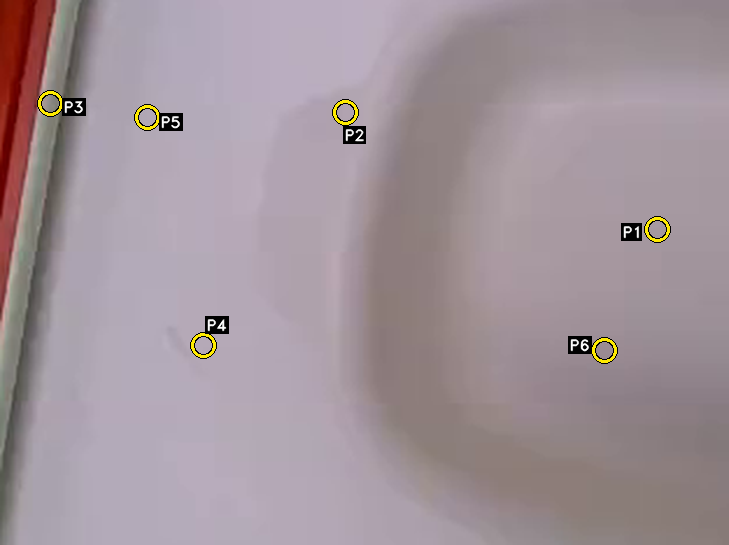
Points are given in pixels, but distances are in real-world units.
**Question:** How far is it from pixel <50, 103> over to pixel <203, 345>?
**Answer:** 3.8in.

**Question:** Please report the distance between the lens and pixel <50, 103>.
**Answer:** 12.4in.

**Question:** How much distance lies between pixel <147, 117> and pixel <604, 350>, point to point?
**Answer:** 6.5in.

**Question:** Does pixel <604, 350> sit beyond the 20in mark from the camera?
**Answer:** No.

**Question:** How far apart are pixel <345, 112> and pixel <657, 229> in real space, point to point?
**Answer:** 4.0in.

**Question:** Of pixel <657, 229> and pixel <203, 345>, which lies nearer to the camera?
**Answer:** Pixel <657, 229>.

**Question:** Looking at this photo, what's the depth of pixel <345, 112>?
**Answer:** 11.2in.

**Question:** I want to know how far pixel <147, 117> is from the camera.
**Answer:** 12.2in.

